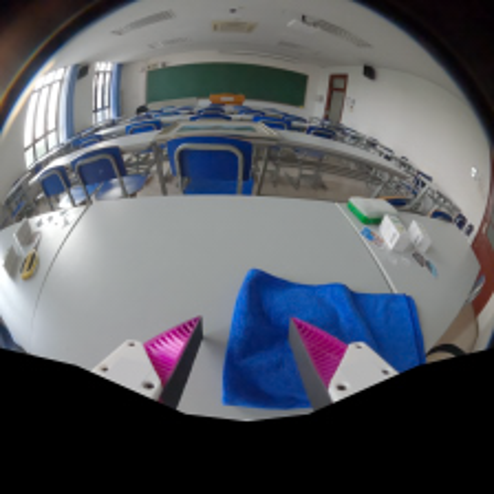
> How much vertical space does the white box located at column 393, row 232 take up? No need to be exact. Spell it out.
Five centimetres.
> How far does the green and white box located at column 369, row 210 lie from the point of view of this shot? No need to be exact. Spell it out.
Thirty-seven centimetres.
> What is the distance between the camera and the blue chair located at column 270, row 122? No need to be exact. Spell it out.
One hundred fifty-six centimetres.
